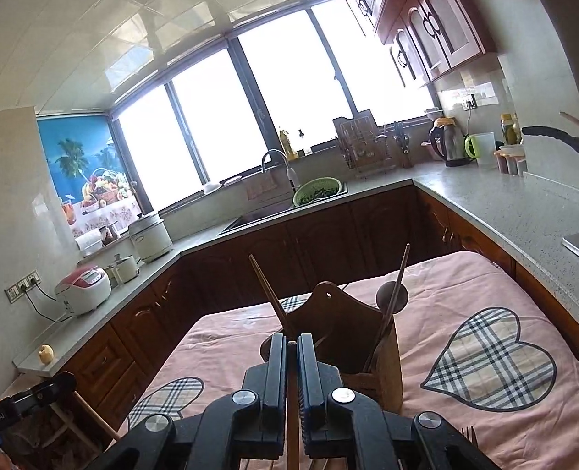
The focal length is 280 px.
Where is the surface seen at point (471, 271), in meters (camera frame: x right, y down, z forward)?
(0.355, 0.061, 0.464)

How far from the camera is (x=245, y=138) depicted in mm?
1965

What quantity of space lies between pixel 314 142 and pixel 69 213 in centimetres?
174.4

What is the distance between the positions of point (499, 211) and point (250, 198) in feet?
5.29

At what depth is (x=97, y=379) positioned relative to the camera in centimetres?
79.5

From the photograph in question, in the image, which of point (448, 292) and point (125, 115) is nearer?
point (448, 292)

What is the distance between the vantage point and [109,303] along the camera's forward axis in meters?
1.08

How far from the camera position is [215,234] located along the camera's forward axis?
1.65 m

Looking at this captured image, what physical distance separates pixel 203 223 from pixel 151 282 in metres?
0.86

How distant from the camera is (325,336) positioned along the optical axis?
0.909 ft

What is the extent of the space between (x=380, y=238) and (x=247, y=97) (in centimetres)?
135.3

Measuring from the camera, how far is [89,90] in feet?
4.97

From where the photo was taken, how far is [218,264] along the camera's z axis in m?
1.57

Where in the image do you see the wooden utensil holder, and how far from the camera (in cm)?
(351, 344), 28.9 cm

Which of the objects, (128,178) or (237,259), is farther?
(128,178)

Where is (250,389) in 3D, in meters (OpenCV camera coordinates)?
(-0.013, 0.049, 0.080)

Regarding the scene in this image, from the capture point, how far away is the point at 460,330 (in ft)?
1.13

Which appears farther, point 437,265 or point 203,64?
point 203,64
